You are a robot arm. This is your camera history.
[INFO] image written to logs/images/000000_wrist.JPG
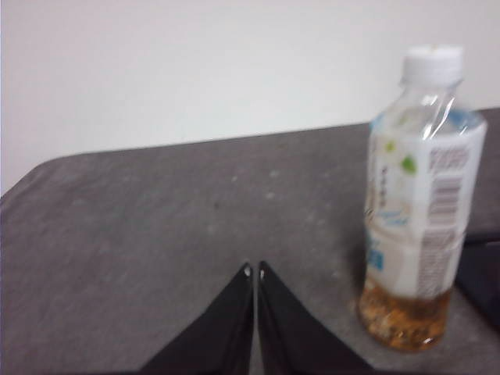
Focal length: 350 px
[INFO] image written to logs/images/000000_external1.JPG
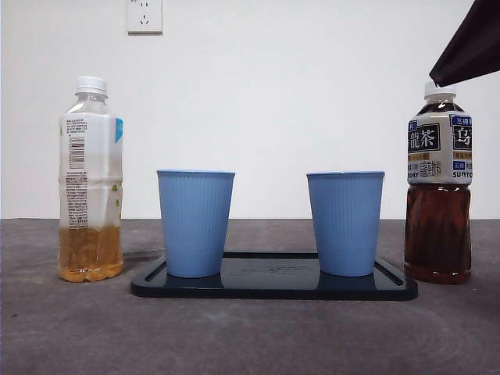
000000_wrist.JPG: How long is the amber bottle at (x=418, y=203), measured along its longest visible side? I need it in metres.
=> Probably 0.208 m.
